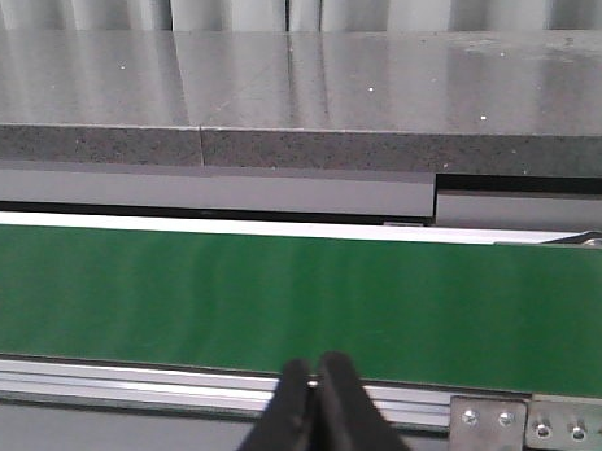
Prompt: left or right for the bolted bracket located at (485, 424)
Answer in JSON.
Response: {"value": "right"}

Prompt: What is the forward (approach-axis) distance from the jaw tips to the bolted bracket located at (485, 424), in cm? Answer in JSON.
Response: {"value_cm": 14.9}

